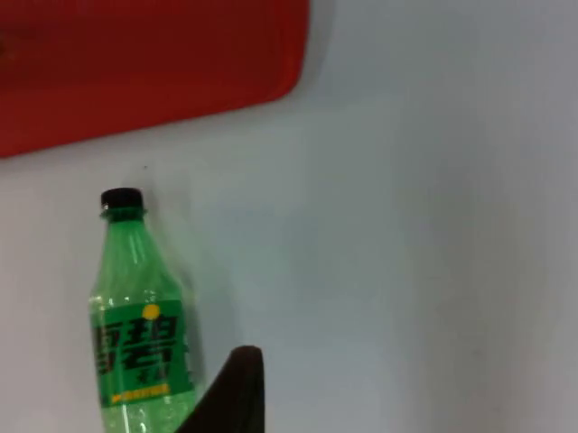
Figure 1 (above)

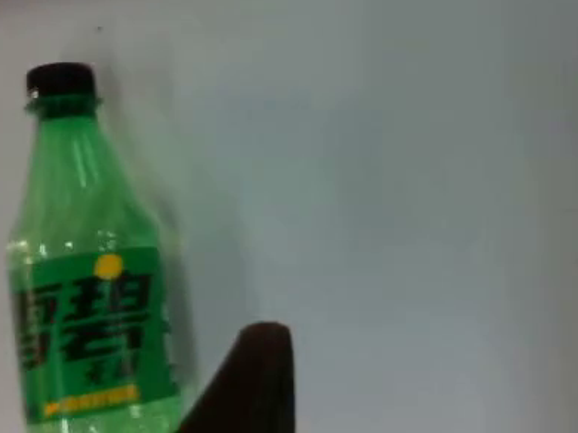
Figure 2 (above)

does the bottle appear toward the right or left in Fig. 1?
Left.

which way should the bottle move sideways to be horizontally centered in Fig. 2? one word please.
Right.

